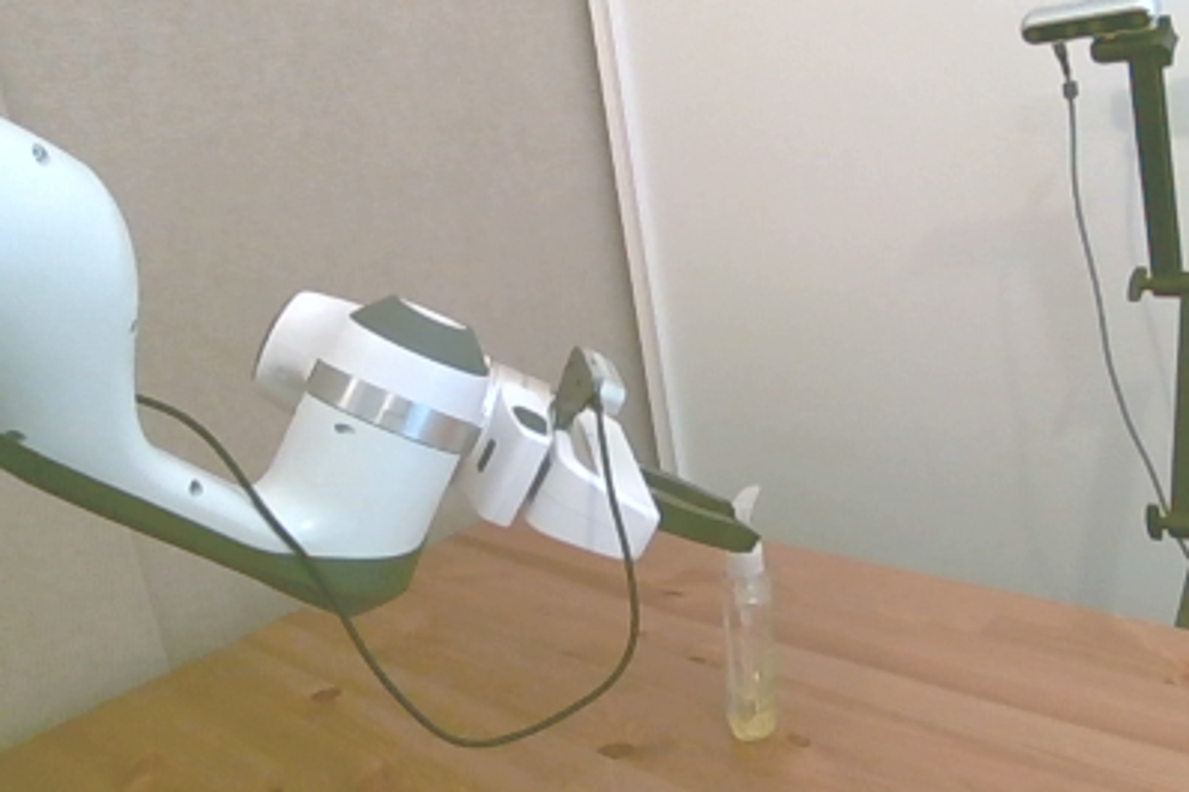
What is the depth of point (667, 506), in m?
0.81
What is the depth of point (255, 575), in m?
0.62
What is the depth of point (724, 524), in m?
0.83
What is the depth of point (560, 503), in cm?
71.8
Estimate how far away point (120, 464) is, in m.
0.55
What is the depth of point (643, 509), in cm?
73.1
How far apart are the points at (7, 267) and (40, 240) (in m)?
0.02
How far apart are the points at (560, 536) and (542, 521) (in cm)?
1.4
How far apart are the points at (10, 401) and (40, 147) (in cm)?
10.9
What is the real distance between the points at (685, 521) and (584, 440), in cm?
9.0
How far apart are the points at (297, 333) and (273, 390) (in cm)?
4.5
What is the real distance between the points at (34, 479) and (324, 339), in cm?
18.3
